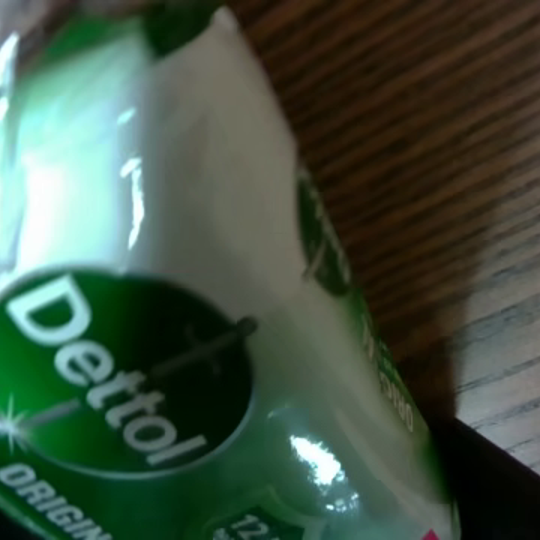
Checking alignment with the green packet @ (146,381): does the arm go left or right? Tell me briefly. Easy: left.
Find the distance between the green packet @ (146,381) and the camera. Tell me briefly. It's roughly 0.051 m from the lens.
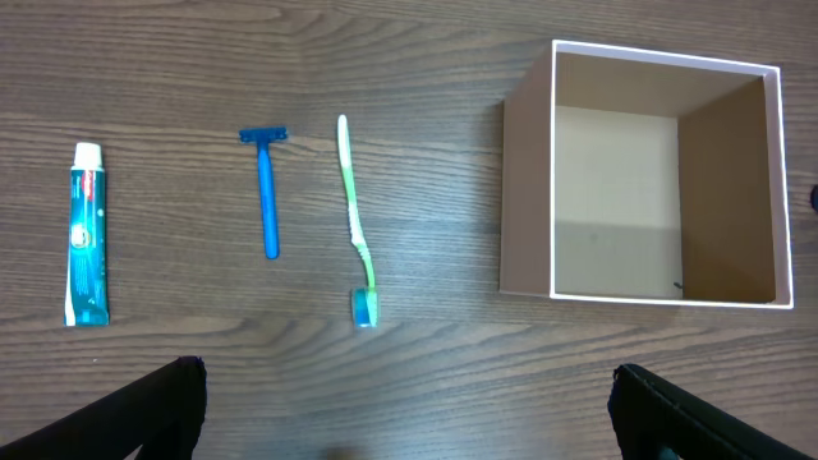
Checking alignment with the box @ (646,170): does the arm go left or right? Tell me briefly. Easy: right.
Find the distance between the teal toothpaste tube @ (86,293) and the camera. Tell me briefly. It's roughly 0.327 m from the lens.
